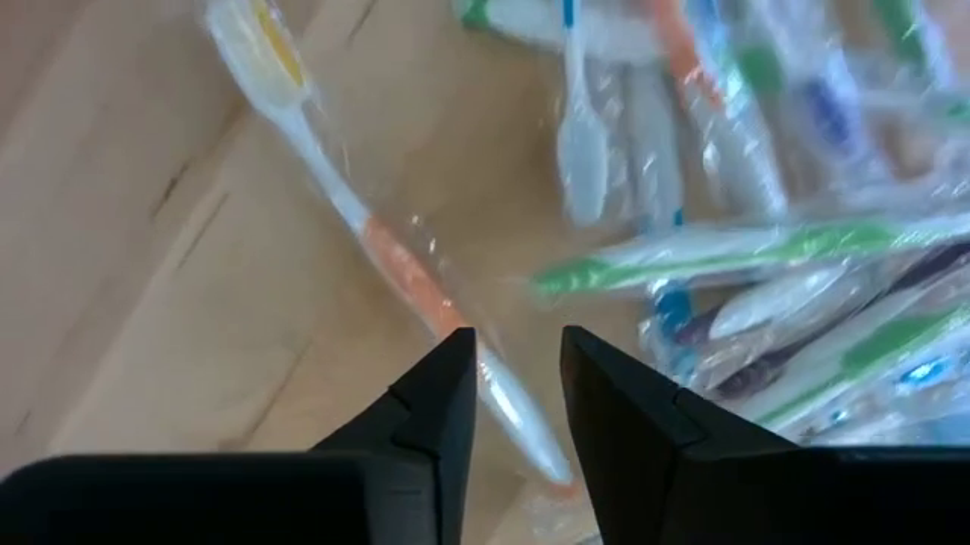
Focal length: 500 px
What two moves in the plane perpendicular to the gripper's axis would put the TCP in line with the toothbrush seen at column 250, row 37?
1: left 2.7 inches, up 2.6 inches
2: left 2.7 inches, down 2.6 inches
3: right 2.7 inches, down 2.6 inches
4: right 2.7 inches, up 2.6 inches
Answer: 1
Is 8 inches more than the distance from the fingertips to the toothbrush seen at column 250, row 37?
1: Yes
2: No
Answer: 1
